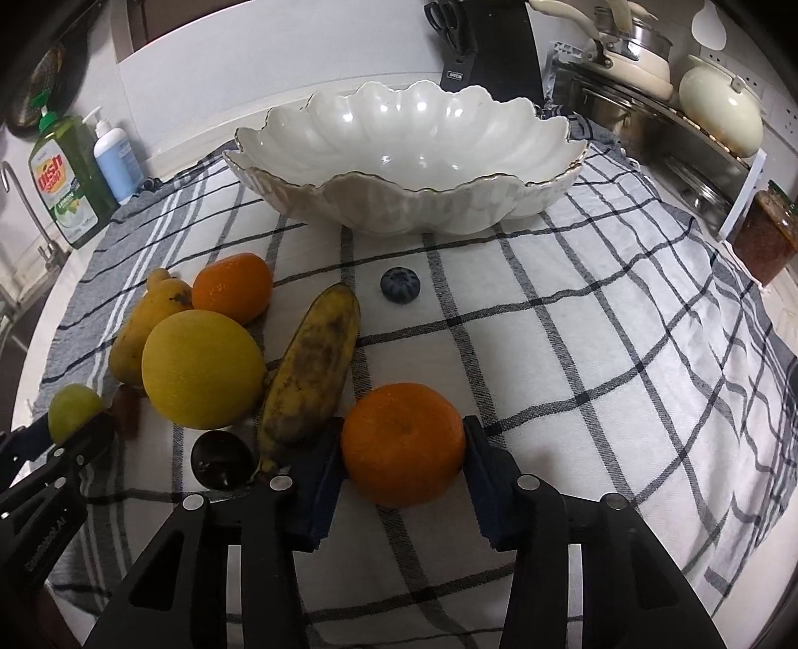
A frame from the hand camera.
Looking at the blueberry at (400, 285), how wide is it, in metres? about 0.022 m
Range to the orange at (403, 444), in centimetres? about 9.0 cm
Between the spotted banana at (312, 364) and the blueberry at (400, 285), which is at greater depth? the blueberry
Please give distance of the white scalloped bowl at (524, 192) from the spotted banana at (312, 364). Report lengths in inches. about 5.2 in
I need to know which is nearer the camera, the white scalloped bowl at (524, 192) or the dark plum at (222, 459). the dark plum
